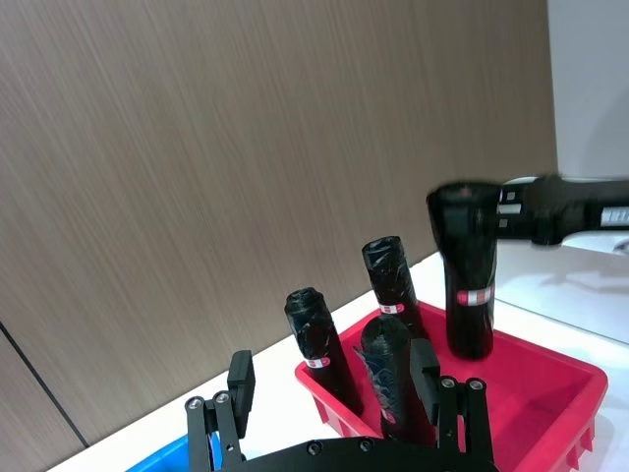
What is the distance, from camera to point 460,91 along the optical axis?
0.689 metres

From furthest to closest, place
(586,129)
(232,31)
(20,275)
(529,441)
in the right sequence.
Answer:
(586,129)
(232,31)
(20,275)
(529,441)

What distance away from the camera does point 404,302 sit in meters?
0.442

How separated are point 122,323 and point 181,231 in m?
0.142

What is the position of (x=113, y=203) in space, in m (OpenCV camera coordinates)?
(-0.251, -0.034, 0.477)

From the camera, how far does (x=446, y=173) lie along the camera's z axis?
711 millimetres

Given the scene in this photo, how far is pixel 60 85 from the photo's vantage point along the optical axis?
0.431 m

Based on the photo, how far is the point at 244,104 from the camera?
526 millimetres

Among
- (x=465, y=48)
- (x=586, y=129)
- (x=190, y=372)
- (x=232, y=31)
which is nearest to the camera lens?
(x=232, y=31)

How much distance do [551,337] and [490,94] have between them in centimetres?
47.0

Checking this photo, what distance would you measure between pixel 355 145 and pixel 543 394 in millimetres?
414

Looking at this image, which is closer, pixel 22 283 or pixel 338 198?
pixel 22 283

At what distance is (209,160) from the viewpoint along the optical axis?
1.705 feet

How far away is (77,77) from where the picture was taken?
0.437m

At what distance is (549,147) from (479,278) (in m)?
0.668

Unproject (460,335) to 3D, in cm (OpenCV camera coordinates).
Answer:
(13.2, 9.6, 35.3)

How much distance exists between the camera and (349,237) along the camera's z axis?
0.643 m

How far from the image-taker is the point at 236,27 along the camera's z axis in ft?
1.649

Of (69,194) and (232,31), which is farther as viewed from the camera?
(232,31)

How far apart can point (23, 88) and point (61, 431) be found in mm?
422

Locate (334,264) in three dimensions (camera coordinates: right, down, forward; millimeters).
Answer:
(31, 55, 641)

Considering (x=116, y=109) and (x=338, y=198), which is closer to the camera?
(x=116, y=109)

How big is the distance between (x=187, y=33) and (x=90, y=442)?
1.803 feet
